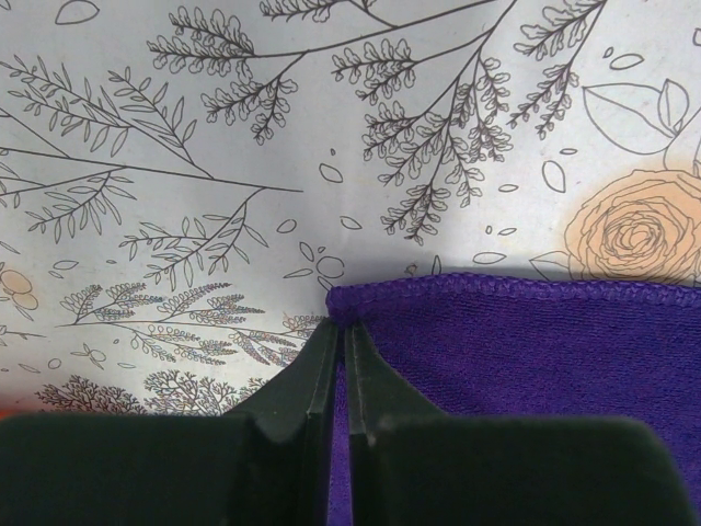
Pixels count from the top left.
<question>Estimate how far from the lens the spot at pixel (558, 70) is.</question>
<answer>10.4 cm</answer>
<question>Distance from the spot at pixel (558, 70) to the spot at pixel (89, 121)?</question>
<answer>11.5 cm</answer>
<question>camera to the spot at pixel (466, 230) distance pls</question>
<answer>12.8 cm</answer>
<question>Figure out whether the spot at pixel (301, 274) or the spot at pixel (629, 138) is nearer the camera.</question>
<answer>the spot at pixel (629, 138)</answer>
<question>Find the distance between the spot at pixel (271, 345) and the camera.</question>
<answer>15.9 cm</answer>
<question>Estimate the distance from the camera to the spot at pixel (89, 121).</question>
<answer>12.1 cm</answer>
<question>For the log: distance between the spot at pixel (629, 138) and the spot at pixel (468, 447)?</question>
<answer>10.6 cm</answer>
<question>What's the depth to the spot at pixel (468, 447)?</question>
<answer>3.2 cm</answer>
